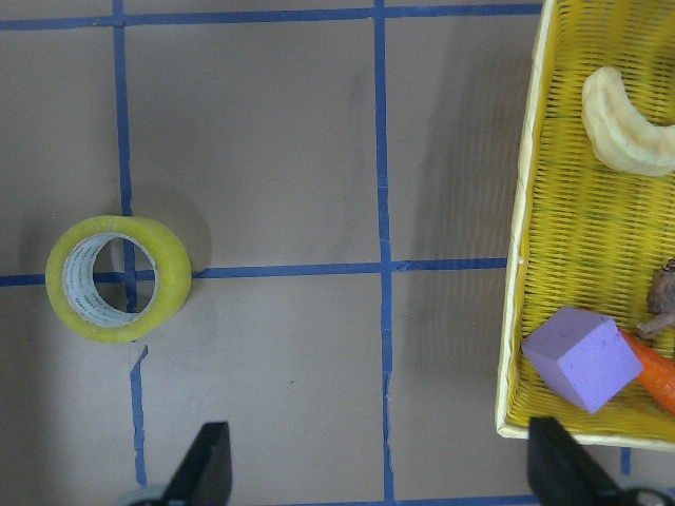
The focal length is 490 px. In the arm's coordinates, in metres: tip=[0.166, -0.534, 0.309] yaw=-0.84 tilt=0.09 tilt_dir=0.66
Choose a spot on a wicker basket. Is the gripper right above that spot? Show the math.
Wicker basket: pixel (594, 229)
Spot straight below the gripper: (351, 312)
Error right in the picture ~ 0.233 m
Error up in the picture ~ 0.077 m
Picture right, in the arm's axes = (cos(yaw), sin(yaw)) = (cos(-0.84), sin(-0.84)) = (0.667, -0.745)
Picture up, in the arm's axes = (-sin(yaw), cos(yaw)) = (0.745, 0.667)
Move = error right * picture right + error up * picture up = 0.233 * (0.667, -0.745) + 0.077 * (0.745, 0.667) = (0.213, -0.122) m
Goal = tip + move = (0.166, -0.534) + (0.213, -0.122) = (0.379, -0.656) m
Distance to move = sqrt(0.213**2 + (-0.122)**2) = 0.245 m
Lined up (within 0.02 m)? 0.245 >= 0.02, so no
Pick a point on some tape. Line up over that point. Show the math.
Tape: pixel (78, 305)
Spot straight below the gripper: (351, 312)
Error right in the picture ~ -0.242 m
Error up in the picture ~ 0.014 m
Picture right, in the arm's axes = (cos(yaw), sin(yaw)) = (cos(-0.84), sin(-0.84)) = (0.667, -0.745)
Picture up, in the arm's axes = (-sin(yaw), cos(yaw)) = (0.745, 0.667)
Move = error right * picture right + error up * picture up = -0.242 * (0.667, -0.745) + 0.014 * (0.745, 0.667) = (-0.151, 0.190) m
Goal = tip + move = (0.166, -0.534) + (-0.151, 0.190) = (0.015, -0.344) m
Distance to move = sqrt((-0.151)**2 + 0.190**2) = 0.243 m
Lined up already (within 0.02 m)? 0.243 >= 0.02, so no
